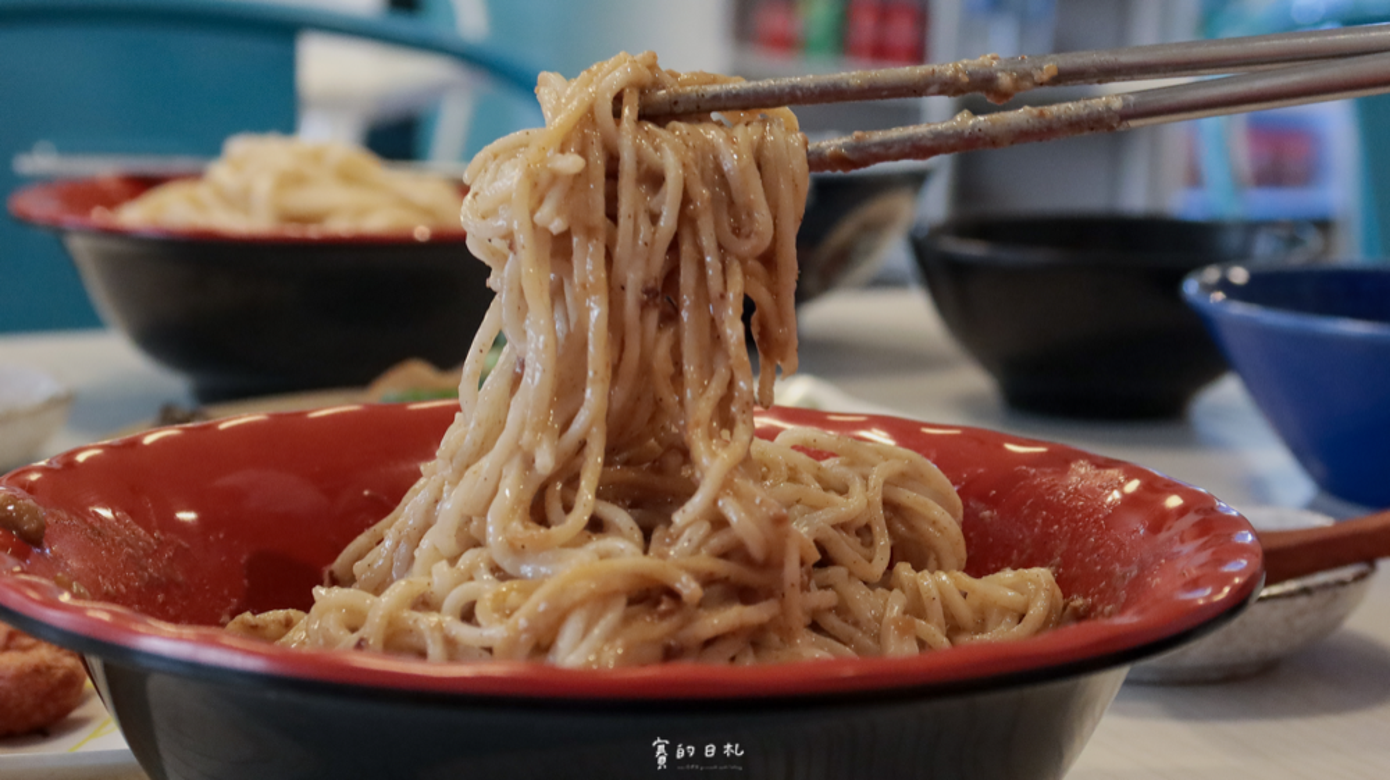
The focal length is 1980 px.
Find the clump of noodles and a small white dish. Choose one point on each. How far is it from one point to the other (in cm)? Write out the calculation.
Clump of noodles: at (649, 433), depth ≈ 38.8 cm
Small white dish: at (1268, 616), depth ≈ 41.4 cm
Offset across the image ≈ 13.5 cm
Depth offset = 41.4 − 38.8 = 2.6 cm
Distance = √(offset across the image² + depth offset²) = √(13.5² + 2.6²) = 13.7 cm
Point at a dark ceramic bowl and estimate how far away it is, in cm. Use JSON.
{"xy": [1089, 305], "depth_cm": 63.3}
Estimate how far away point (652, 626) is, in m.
0.344
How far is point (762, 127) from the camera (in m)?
0.382
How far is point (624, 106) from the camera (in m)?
0.373
